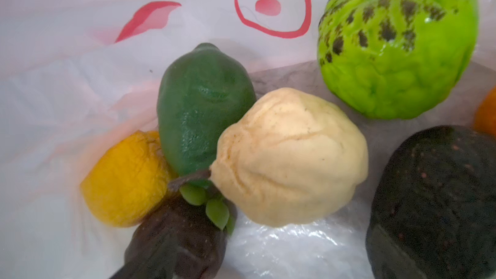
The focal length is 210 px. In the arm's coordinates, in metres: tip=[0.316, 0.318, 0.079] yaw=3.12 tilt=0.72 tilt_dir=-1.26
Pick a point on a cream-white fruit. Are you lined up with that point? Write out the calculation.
Cream-white fruit: pixel (290, 157)
Spot straight below the gripper: (294, 210)
Offset right in the image ≈ 0.012 m
Offset up in the image ≈ 0.033 m
Image right, in the arm's axes = (cos(yaw), sin(yaw)) = (cos(3.12), sin(3.12)) = (-1.000, 0.022)
Image up, in the arm's axes = (-sin(yaw), cos(yaw)) = (-0.022, -1.000)
Move = offset right × image right + offset up × image up = 0.012 × (-1.000, 0.022) + 0.033 × (-0.022, -1.000) = (-0.013, -0.033) m
Target = tip + move = (0.316, 0.318) + (-0.013, -0.033) = (0.303, 0.285) m
Length of the move = √((-0.013)² + (-0.033)²) = 0.035 m
Lined up (within 0.02 m)? 0.035 ≥ 0.02, so no
